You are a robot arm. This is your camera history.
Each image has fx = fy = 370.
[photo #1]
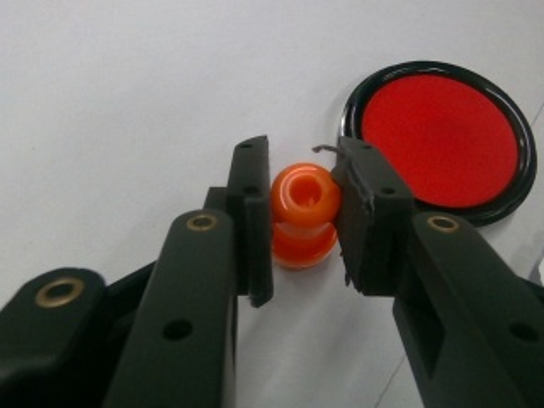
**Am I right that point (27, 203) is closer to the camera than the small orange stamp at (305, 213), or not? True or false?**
false

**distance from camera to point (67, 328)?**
about 5 cm

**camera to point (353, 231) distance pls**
about 9 cm

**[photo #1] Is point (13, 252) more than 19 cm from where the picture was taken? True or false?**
false

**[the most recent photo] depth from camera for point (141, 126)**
about 14 cm

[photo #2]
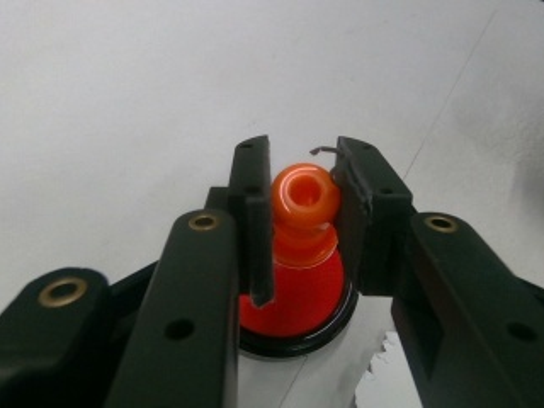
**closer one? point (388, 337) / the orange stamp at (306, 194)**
the orange stamp at (306, 194)

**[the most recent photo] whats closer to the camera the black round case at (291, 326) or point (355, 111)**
the black round case at (291, 326)

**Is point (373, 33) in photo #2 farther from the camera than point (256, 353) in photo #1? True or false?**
true

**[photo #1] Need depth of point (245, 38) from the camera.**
about 16 cm

